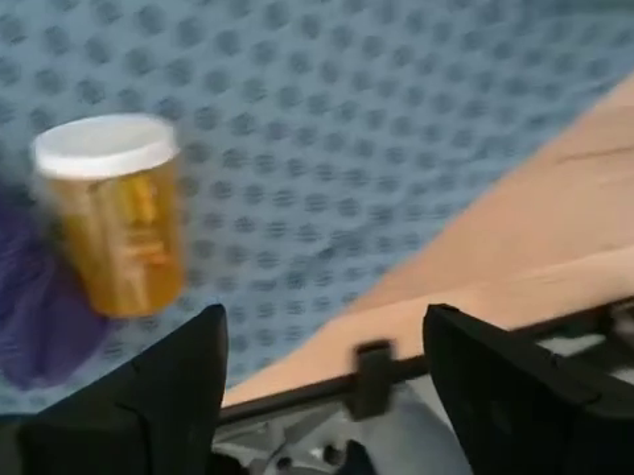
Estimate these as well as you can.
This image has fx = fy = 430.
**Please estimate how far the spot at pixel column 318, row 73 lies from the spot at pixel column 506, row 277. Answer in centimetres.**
I'd say 17.5 centimetres.

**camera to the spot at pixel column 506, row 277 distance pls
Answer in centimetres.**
I'd estimate 27.1 centimetres.

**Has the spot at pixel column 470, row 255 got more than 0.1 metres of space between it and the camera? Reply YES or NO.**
YES

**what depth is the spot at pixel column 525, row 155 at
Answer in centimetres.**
Depth: 23.5 centimetres.

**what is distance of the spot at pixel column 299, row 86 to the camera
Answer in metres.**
About 0.177 metres.

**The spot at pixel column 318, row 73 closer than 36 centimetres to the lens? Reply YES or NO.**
YES

